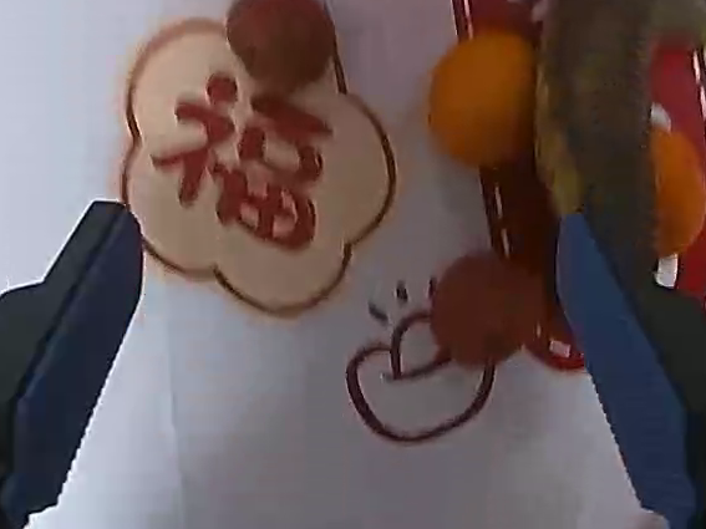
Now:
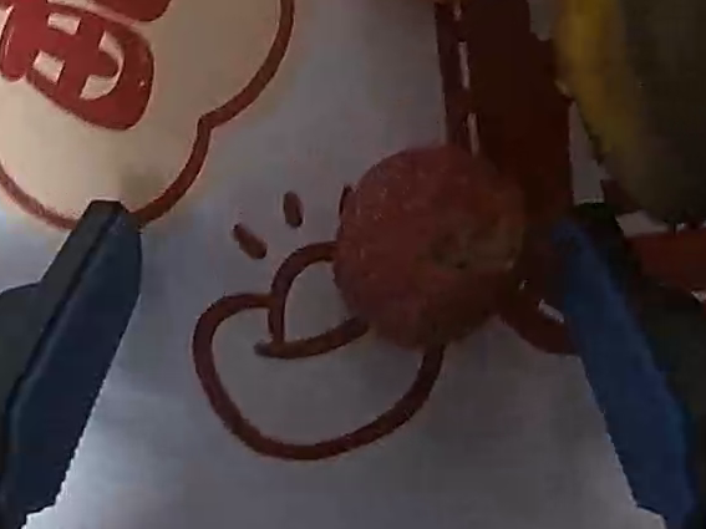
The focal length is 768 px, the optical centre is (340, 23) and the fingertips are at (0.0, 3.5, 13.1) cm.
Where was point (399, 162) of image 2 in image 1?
[464, 261]
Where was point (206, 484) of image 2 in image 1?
[353, 462]
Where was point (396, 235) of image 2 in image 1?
[464, 302]
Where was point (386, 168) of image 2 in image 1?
[456, 265]
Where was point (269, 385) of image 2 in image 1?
[392, 397]
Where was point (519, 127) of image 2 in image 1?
[532, 239]
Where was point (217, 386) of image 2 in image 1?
[361, 400]
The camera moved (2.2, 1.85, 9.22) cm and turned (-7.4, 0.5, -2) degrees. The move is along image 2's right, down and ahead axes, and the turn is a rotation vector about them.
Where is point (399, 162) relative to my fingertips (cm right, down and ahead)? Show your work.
In image 1: (464, 261)
Lens distortion: too large to triangulate
Estimated depth ≈ 12.0 cm
Right of the camera = (x - centre x) · depth / focal length = (399 - 340) · 12.0 / 768 = 0.9 cm
Down from the camera = (y - centre y) · depth / focal length = (162 - 23) · 12.0 / 768 = 2.2 cm
Offset = (right, down, depth) - fingertips = (0.9, 2.2, 12.0) - (0.0, 3.5, 13.1) = (0.9, -1.3, -1.1) cm
Between the fingers? maybe
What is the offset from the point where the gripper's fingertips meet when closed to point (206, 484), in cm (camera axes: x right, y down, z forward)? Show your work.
In image 1: (353, 462)
Lens distortion: too large to triangulate
Estimated depth ≈ 11.5 cm
Right of the camera ≈ -2.3 cm
Down from the camera ≈ 8.1 cm
Offset = (right, down, depth) - fingertips = (-2.3, 8.1, 11.5) - (0.0, 3.5, 13.1) = (-2.3, 4.6, -1.6) cm
Between the fingers? no
